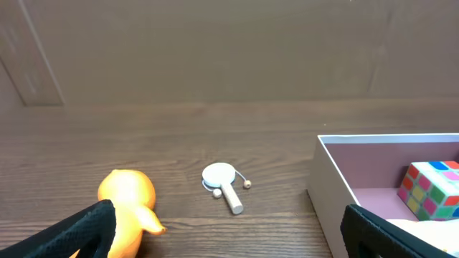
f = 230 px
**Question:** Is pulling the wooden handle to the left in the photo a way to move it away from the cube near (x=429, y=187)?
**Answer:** yes

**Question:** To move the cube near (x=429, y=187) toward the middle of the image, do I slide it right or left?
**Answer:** left

